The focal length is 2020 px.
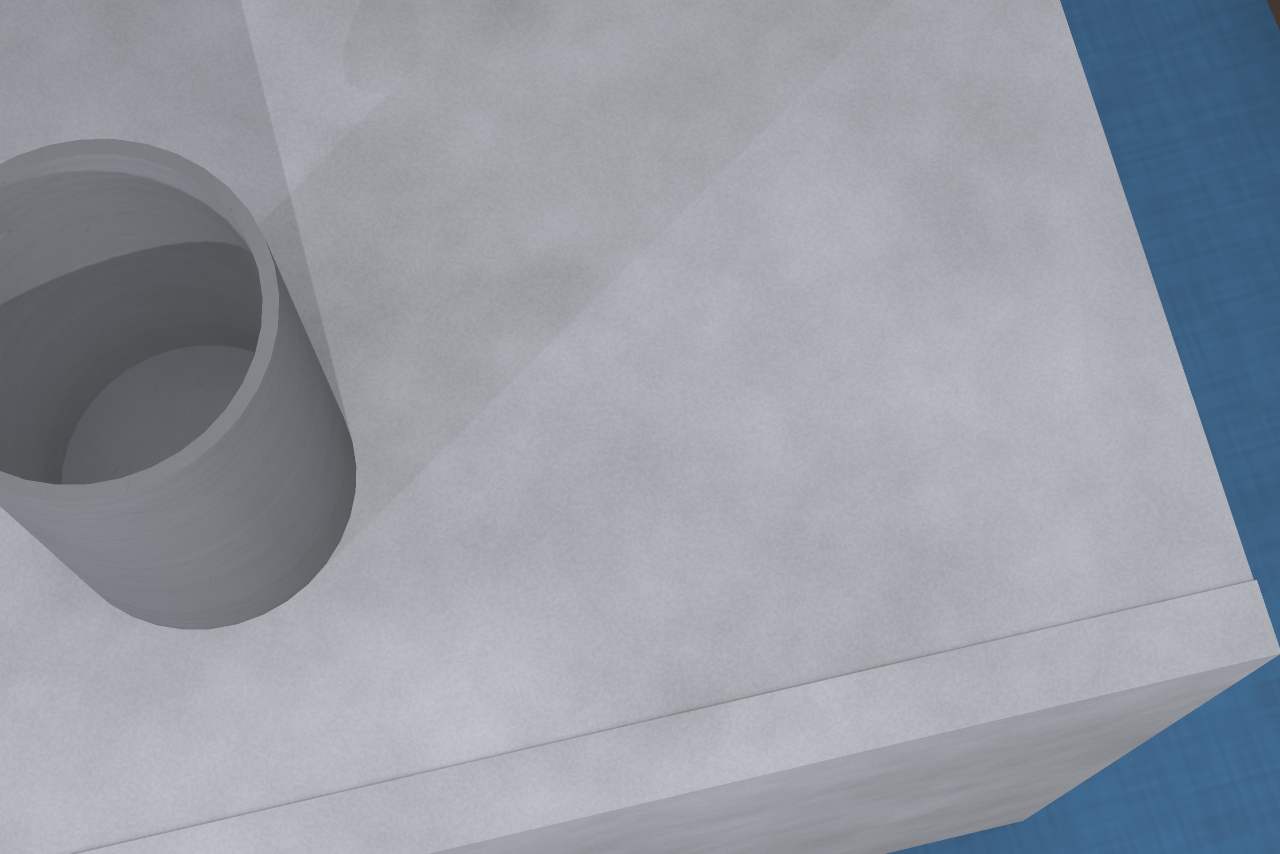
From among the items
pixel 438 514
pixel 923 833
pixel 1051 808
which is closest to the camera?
pixel 438 514

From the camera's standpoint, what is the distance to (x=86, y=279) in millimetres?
418

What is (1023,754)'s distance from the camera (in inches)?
20.72

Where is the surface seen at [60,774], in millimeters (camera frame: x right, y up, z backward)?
(-127, -76, -441)

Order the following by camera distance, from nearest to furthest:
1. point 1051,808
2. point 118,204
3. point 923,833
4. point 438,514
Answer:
point 118,204, point 438,514, point 923,833, point 1051,808

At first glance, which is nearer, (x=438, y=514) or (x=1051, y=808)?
(x=438, y=514)

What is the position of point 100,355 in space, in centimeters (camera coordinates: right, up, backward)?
(-12.1, 1.6, -45.1)

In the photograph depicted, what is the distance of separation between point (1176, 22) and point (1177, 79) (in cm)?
2.7

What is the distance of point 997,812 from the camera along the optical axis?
68.4 centimetres

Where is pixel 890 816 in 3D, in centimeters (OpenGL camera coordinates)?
(7.5, -11.7, -60.6)

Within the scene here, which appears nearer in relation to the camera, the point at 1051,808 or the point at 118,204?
the point at 118,204

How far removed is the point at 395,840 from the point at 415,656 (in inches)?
1.60

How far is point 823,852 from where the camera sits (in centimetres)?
67.4

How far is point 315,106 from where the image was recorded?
491 millimetres

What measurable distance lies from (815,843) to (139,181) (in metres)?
0.343

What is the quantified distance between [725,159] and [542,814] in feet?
0.532

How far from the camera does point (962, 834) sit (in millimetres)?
742

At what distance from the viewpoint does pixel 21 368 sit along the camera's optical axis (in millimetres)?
421

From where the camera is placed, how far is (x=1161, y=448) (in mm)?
465

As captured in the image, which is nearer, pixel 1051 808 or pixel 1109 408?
pixel 1109 408

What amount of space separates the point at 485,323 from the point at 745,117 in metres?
0.082

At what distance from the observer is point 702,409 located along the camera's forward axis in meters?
0.468

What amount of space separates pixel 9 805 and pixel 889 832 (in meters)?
0.315
